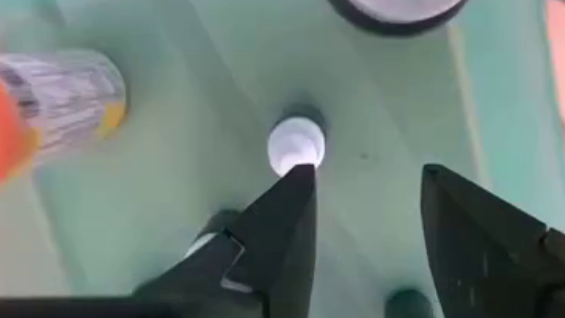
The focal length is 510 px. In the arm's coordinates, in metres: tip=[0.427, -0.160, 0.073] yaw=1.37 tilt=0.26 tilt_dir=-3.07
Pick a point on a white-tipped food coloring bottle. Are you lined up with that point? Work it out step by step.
White-tipped food coloring bottle: at (295, 144)
Going straight down, the gripper lands at: (375, 133)
Gap right in the image ≈ -0.022 m
Gap up in the image ≈ 0.006 m (measured parallel to the ground, though from here the point appears below the landing spot)
Image right, in the arm's axes = (cos(yaw), sin(yaw)) = (cos(1.37), sin(1.37)) = (0.199, 0.980)
Image up, in the arm's axes = (-sin(yaw), cos(yaw)) = (-0.980, 0.199)
Move = gap right · image right + gap up · image up = -0.022 · (0.199, 0.980) + 0.006 · (-0.980, 0.199) = (-0.010, -0.020) m
Target = tip + move = (0.427, -0.160) + (-0.010, -0.020) = (0.417, -0.180) m
Length of the move = √((-0.010)² + (-0.020)²) = 0.022 m
Lined up (within 0.02 m)? 0.022 ≥ 0.02, so no
